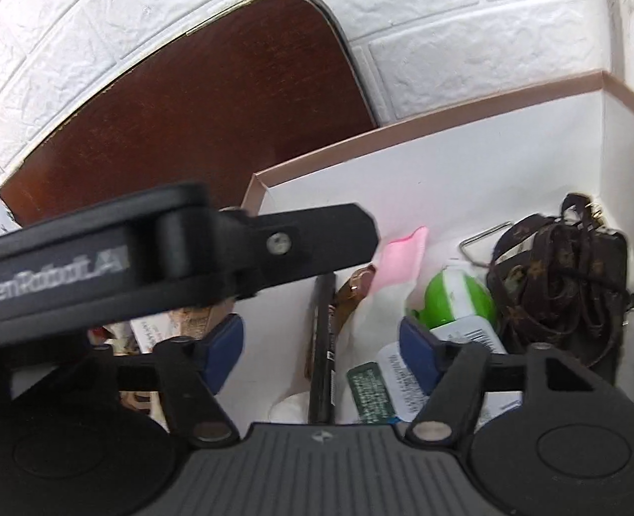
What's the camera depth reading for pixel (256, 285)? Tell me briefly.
From where the picture was taken, pixel (256, 285) is about 3.3in away.

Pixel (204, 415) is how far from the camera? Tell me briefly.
From where the picture was taken, pixel (204, 415) is about 2.5in away.

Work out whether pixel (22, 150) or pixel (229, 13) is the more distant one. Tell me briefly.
Of the pair pixel (22, 150) and pixel (229, 13), the one farther out is pixel (22, 150).

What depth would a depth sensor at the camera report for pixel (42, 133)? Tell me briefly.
The z-distance from the camera to pixel (42, 133) is 12.6in.

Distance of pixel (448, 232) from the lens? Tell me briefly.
Along the camera's viewing axis, pixel (448, 232) is 10.8in out.

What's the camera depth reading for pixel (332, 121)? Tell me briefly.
The range from the camera to pixel (332, 121) is 9.1in.

